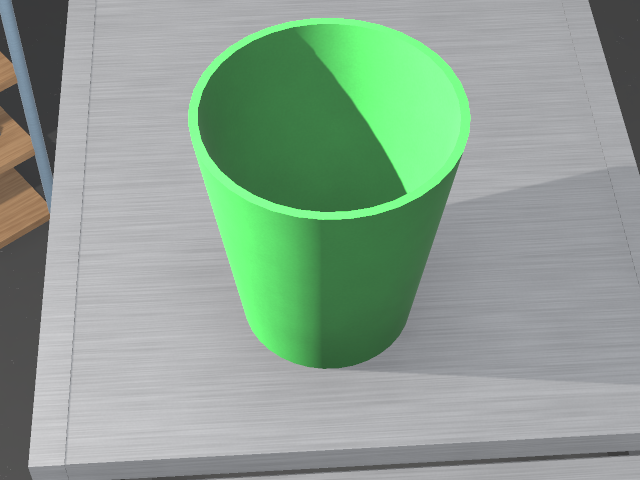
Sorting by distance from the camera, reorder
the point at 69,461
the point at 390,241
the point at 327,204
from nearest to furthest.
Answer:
the point at 390,241 < the point at 69,461 < the point at 327,204

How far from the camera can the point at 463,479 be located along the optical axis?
1.514ft

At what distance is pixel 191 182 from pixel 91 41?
0.097 metres

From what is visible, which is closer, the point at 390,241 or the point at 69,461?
the point at 390,241

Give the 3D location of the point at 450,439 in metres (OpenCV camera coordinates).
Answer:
(0.045, 0.070, 0.455)

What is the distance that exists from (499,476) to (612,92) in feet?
0.621

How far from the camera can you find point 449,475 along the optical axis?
0.463 m

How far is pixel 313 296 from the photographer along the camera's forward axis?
42.9cm

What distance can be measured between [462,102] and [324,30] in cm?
5.8

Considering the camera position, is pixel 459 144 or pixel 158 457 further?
pixel 158 457

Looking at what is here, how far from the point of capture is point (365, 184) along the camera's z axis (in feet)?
1.597

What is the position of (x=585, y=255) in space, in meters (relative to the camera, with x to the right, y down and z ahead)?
(0.103, 0.006, 0.507)

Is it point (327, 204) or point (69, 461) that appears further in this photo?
point (327, 204)

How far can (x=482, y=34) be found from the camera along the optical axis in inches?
23.13

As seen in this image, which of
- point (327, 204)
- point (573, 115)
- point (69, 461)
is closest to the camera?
point (69, 461)

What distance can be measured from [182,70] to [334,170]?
118 mm

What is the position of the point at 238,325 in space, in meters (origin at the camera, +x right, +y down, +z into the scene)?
(-0.030, 0.032, 0.486)

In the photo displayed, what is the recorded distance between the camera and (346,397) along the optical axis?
0.466m

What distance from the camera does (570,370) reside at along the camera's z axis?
474mm

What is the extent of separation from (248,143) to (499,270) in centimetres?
11.3

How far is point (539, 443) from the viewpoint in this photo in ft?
1.504

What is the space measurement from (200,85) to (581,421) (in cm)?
17.7

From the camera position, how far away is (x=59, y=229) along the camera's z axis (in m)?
0.514
